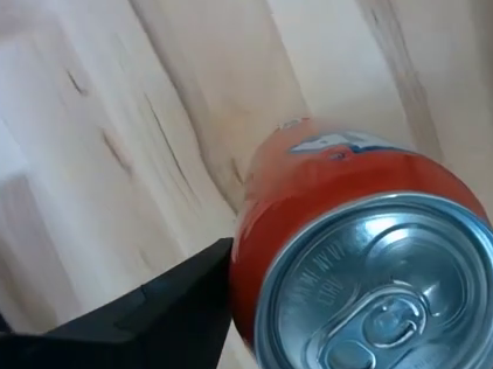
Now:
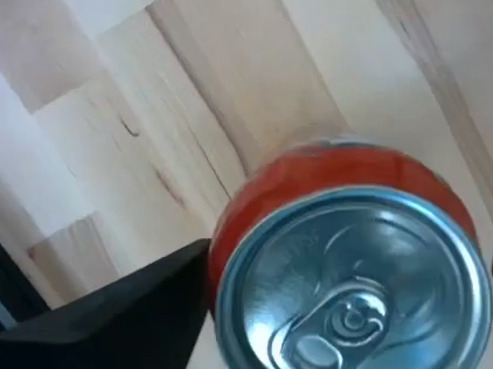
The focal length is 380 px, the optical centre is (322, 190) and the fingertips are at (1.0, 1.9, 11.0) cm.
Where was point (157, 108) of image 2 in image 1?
[111, 69]
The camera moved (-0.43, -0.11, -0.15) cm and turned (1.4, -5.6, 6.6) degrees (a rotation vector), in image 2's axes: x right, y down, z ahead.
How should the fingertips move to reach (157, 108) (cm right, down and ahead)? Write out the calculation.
In image 1: (111, 69)
Lens distortion: small
Corrected for the turn = (111, 69) rotated by (-1.4, 5.6, -6.6) degrees = (147, 106)
Disparity in x = 147 - 157 = -10 px
Pixels from centre = 147 - 322 = -175 px
Depth = (focal length · move right - pixels from centre · move ahead) / disparity = (380 · (-0.43) - (-175) · (-0.15)) / (-10) = (-163.4 - 26.25) / (-10) = -189.65 / (-10) = 19.0 cm
Right of the camera = (x - centre x) · depth / focal length = (157 - 322) · 19.0 / 380 = -8.2 cm
Down from the camera = (y - centre y) · depth / focal length = (108 - 190) · 19.0 / 380 = -4.1 cm
From the fingertips = (right, down, depth) - fingertips = (-8.2, -4.1, 19.0) - (1.0, 1.9, 11.0) = (-9.2, -6.0, 8.0) cm
Would closing now pinch that exact spot? no
